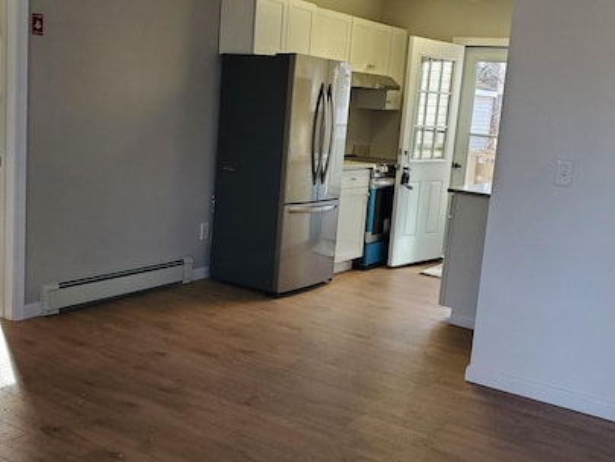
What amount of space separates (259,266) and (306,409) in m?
1.87

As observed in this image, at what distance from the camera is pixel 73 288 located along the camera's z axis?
4225mm

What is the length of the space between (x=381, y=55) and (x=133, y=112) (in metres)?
2.74

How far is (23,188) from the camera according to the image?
12.6 feet

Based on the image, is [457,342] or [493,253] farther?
[457,342]

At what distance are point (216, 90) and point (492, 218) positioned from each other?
7.96 ft

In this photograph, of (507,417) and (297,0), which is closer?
(507,417)

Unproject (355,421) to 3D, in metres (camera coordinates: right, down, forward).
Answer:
(0.22, 0.87, 3.11)

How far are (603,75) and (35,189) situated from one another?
3140 mm

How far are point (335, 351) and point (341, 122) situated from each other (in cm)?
195

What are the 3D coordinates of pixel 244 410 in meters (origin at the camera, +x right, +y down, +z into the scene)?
(-0.29, 0.82, 3.11)

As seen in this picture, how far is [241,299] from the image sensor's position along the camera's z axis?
477cm

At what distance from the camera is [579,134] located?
10.7ft

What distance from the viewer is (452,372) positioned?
12.4ft

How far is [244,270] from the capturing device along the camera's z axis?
16.4 feet

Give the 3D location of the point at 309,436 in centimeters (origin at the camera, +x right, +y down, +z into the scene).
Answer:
(1, 88, 293)

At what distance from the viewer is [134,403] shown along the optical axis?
10.2 feet

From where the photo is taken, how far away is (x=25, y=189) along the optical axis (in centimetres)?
386

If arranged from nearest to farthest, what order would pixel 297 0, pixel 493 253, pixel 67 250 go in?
pixel 493 253 → pixel 67 250 → pixel 297 0

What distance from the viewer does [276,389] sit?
3.37 metres

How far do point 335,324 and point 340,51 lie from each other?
249cm

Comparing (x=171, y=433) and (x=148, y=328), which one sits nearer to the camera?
(x=171, y=433)

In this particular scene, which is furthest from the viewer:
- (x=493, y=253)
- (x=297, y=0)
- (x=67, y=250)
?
(x=297, y=0)
